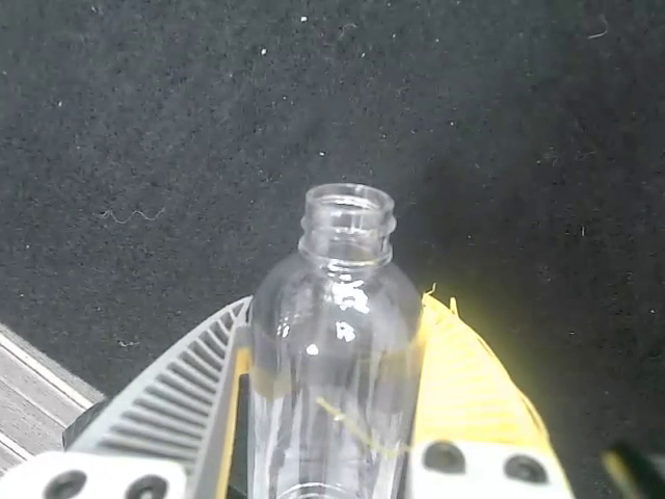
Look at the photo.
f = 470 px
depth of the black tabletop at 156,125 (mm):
170
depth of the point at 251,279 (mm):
187
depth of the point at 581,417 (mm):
196
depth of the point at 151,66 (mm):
164
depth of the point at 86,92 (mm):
168
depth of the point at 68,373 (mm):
208
